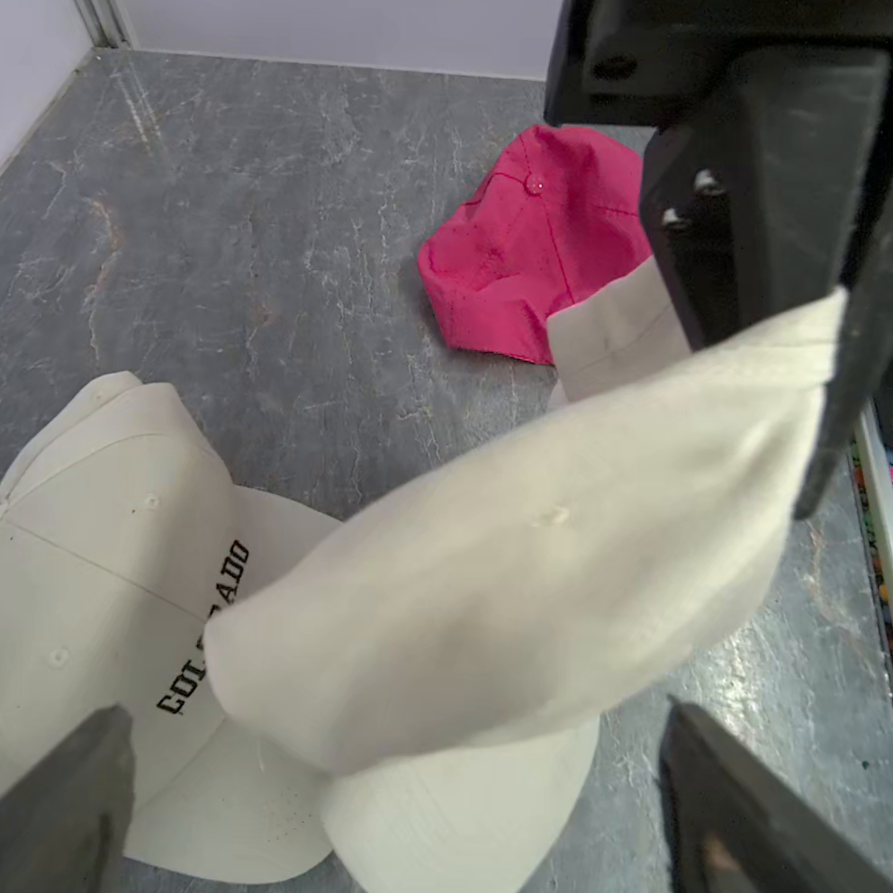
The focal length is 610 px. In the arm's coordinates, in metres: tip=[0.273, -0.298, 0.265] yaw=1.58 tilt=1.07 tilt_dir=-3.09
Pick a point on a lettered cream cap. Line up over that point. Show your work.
Lettered cream cap: pixel (75, 602)
Going straight down, the gripper lands at: (427, 804)
Offset right in the image ~ -0.141 m
Offset up in the image ~ 0.064 m
Image right, in the arm's axes = (cos(yaw), sin(yaw)) = (cos(1.58), sin(1.58)) = (-0.009, 1.000)
Image up, in the arm's axes = (-sin(yaw), cos(yaw)) = (-1.000, -0.009)
Move = offset right * image right + offset up * image up = -0.141 * (-0.009, 1.000) + 0.064 * (-1.000, -0.009) = (-0.063, -0.142) m
Goal = tip + move = (0.273, -0.298) + (-0.063, -0.142) = (0.210, -0.440) m
Length of the move = sqrt((-0.063)**2 + (-0.142)**2) = 0.155 m
Lined up before the move (within 0.02 m)? 0.155 >= 0.02, so no
